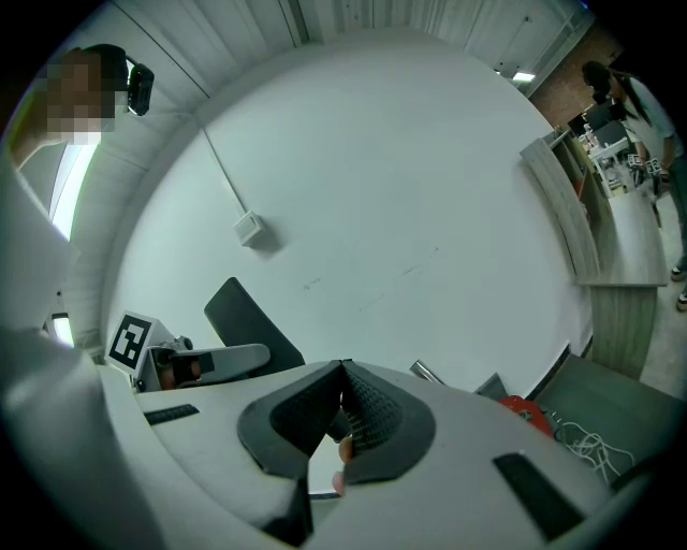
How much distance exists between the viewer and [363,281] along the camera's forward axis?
47.4cm

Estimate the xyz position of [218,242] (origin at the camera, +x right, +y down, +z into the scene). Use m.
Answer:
(-0.475, -0.123, 0.517)

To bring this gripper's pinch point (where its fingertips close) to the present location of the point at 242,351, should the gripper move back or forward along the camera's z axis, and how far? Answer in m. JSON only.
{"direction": "forward", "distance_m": 0.040}

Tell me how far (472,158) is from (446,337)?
2.160 feet

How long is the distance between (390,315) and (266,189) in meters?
0.588

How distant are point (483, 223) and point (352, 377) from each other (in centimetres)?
62.5

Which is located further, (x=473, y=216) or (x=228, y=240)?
(x=228, y=240)

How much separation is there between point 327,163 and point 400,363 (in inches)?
27.38

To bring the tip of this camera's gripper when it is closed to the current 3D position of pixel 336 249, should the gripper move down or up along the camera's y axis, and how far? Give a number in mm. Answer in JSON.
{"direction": "up", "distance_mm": 128}

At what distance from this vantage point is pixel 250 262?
0.505 meters

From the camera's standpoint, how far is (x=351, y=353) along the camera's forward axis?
1.548 ft

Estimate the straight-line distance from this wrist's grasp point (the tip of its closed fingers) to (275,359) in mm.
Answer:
109

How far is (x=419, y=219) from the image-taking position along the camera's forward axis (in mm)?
461

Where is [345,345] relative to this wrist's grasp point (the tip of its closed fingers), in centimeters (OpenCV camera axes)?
(1.0, 16.4, 36.8)

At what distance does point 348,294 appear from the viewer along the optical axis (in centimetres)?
47.8

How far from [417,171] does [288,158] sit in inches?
17.87

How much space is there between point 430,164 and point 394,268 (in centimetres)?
38.9

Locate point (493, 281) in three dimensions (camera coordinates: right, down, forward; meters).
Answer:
(0.497, 0.024, 0.428)

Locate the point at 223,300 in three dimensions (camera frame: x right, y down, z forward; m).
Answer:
(-0.163, 0.035, 0.189)

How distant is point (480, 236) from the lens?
43.6cm

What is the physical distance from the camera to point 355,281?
1.563ft

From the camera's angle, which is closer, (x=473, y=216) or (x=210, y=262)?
(x=473, y=216)

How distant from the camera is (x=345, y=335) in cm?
47.6

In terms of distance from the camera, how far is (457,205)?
447 mm
